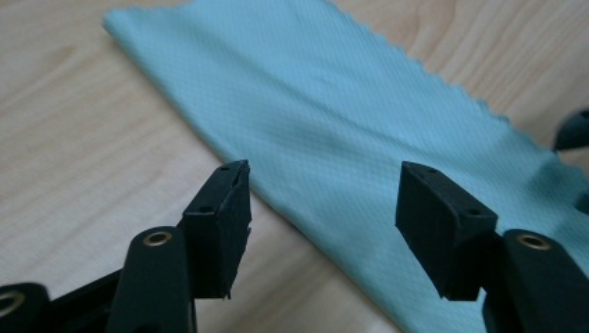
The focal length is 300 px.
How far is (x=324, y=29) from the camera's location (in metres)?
0.18

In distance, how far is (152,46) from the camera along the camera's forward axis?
165 millimetres

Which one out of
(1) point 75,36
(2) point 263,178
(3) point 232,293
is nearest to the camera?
(3) point 232,293

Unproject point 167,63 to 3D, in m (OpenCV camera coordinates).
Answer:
(-0.069, -0.056, 0.163)

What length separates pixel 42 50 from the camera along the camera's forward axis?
162mm

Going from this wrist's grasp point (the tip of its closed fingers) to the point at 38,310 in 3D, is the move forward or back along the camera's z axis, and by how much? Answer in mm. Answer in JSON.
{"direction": "back", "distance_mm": 60}

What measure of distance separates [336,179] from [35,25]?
189mm

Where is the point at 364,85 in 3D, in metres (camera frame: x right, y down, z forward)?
(0.039, -0.045, 0.167)

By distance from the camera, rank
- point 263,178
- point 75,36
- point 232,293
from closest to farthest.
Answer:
point 232,293 < point 263,178 < point 75,36

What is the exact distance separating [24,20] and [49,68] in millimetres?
42

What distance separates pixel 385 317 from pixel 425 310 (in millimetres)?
17

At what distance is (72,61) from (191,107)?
72mm

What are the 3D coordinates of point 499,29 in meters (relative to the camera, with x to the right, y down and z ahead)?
(0.134, -0.090, 0.196)

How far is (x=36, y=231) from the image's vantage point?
122 millimetres

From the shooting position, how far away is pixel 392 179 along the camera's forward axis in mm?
143

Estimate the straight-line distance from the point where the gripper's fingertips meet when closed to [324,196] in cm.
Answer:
2.5

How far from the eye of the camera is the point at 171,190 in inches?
5.27

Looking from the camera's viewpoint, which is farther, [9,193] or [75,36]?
[75,36]

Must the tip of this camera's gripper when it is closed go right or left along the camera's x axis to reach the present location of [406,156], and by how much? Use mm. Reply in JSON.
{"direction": "right", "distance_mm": 45}

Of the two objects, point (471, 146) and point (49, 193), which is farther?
point (471, 146)

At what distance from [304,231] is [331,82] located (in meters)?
0.09

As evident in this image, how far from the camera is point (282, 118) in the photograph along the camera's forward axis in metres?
0.15

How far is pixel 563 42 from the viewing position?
0.640 ft

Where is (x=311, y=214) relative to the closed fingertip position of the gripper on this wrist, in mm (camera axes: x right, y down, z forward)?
(-2, 13, 19)

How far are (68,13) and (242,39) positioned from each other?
10.3 cm

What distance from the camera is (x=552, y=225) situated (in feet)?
0.46

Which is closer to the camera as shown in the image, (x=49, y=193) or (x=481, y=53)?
(x=49, y=193)
